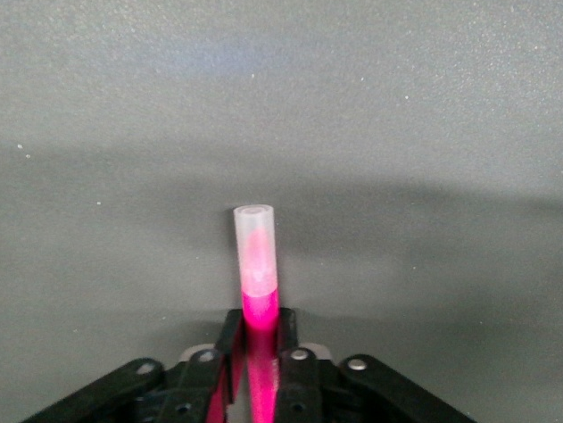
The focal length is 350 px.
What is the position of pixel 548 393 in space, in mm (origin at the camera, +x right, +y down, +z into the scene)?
(141, 97, 180)

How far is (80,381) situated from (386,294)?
5.82 inches

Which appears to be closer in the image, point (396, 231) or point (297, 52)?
point (297, 52)

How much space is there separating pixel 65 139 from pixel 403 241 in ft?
0.467

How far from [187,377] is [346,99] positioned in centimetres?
11.2

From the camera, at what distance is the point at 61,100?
126 millimetres

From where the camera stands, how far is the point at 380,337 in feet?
0.537

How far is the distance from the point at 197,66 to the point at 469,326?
16.8cm

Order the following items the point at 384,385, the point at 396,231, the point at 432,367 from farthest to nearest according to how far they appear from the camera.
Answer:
the point at 432,367 > the point at 396,231 > the point at 384,385

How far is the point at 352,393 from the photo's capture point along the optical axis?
104 millimetres

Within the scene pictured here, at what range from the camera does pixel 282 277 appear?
15.2cm

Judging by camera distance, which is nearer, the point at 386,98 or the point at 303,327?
the point at 386,98

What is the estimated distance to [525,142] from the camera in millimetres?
142

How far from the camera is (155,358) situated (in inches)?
6.26

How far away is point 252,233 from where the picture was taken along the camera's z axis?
0.131 meters

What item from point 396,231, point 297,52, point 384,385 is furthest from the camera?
point 396,231

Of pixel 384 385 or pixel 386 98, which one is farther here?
pixel 386 98

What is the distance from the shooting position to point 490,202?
148 mm

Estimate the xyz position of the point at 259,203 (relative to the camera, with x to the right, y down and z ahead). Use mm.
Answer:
(-9, -3, 142)

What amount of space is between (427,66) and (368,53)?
0.078 ft

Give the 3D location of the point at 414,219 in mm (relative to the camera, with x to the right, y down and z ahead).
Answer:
(57, 4, 148)

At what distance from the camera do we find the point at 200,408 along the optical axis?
86 millimetres

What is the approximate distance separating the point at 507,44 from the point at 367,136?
63mm
